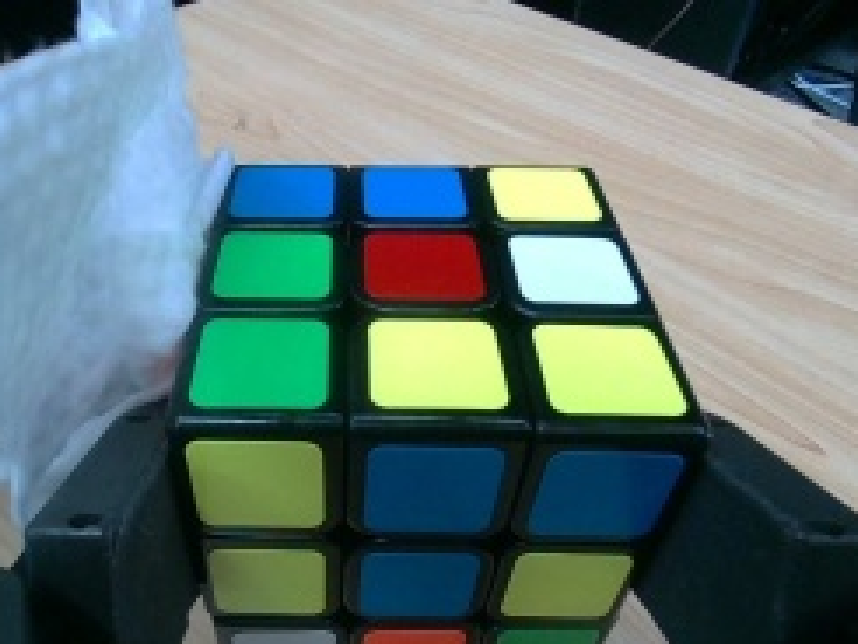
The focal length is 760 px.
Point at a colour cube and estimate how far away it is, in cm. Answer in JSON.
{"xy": [439, 425], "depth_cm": 7.0}
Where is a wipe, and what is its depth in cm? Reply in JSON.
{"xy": [64, 183], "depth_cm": 8.2}
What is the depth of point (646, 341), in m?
0.079
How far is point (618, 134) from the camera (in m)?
0.337
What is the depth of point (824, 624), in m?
0.063
